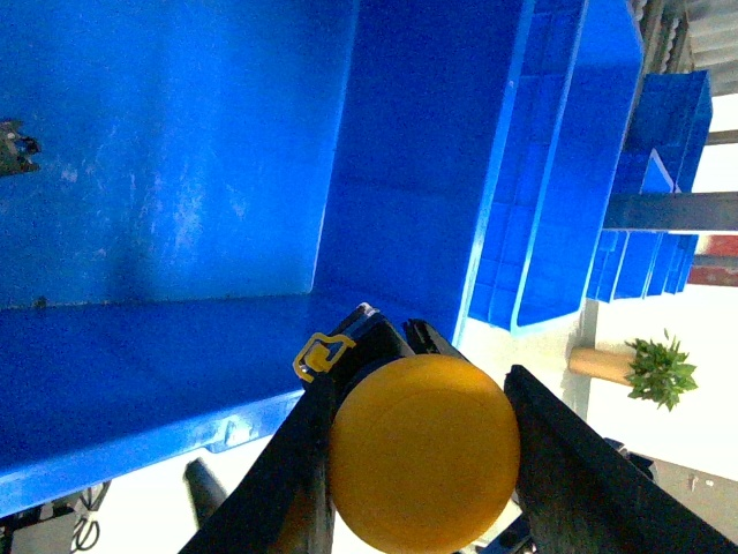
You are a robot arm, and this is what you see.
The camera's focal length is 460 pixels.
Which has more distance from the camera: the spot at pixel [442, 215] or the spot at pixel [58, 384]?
spot at pixel [442, 215]

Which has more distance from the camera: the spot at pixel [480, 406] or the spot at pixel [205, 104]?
spot at pixel [205, 104]

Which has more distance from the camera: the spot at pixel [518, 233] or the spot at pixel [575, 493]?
spot at pixel [518, 233]

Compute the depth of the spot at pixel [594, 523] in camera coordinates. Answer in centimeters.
6.2

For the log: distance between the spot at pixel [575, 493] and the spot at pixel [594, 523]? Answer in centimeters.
0.5

